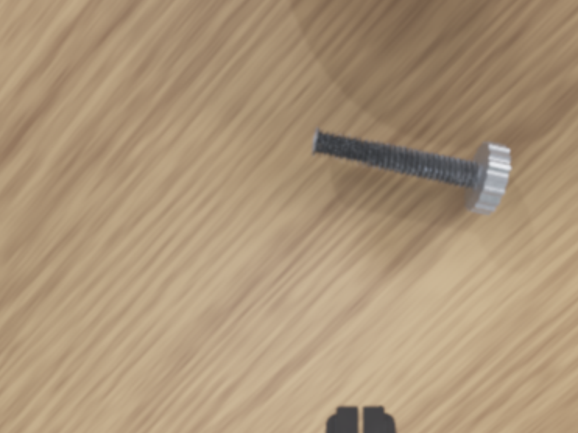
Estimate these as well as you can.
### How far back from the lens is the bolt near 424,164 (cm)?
Roughly 19.5 cm

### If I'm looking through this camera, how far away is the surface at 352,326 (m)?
Roughly 0.230 m

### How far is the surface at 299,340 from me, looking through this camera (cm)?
Roughly 23.5 cm

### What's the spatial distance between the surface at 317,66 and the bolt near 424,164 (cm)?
Roughly 6.0 cm

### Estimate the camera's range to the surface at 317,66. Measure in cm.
Roughly 21.0 cm

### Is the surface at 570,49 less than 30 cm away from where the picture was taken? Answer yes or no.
Yes

